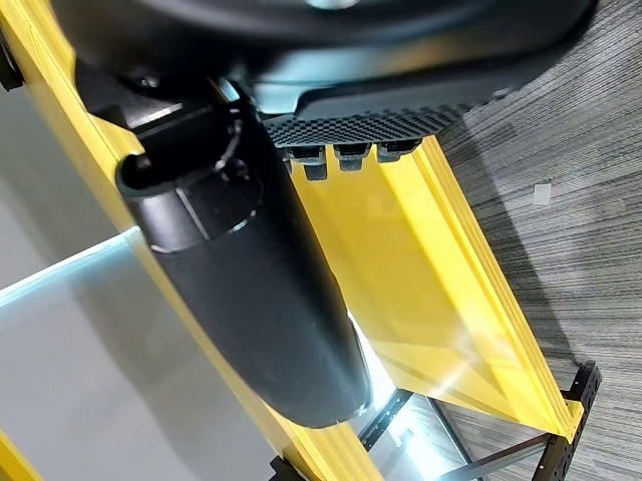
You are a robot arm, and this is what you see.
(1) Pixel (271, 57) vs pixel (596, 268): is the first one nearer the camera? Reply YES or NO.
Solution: YES.
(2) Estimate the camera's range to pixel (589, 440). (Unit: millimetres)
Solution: 781
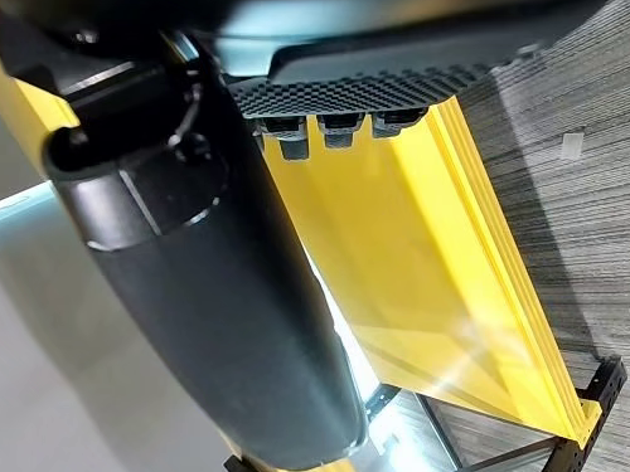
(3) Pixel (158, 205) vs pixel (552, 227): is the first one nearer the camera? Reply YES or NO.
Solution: YES.
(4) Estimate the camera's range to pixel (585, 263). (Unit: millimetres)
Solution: 697
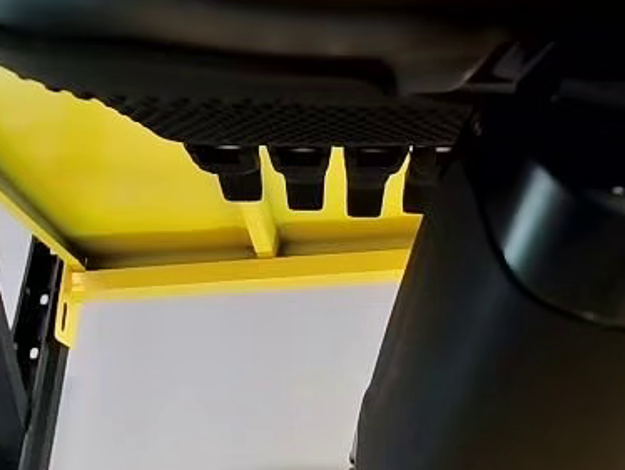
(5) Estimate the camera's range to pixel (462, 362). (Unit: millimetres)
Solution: 72
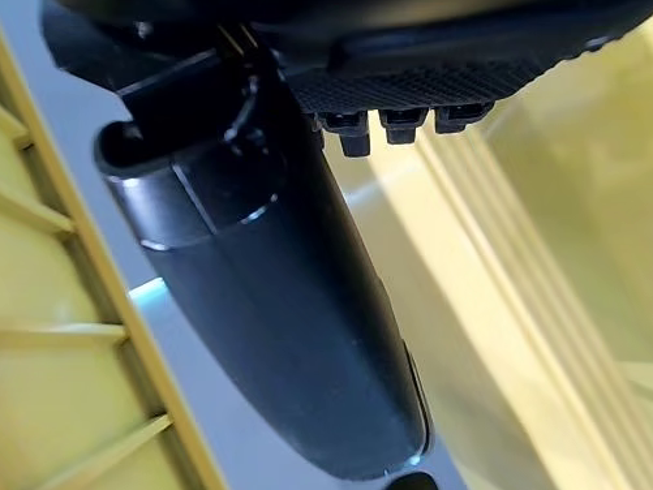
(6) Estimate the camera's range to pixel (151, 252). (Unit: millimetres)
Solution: 66
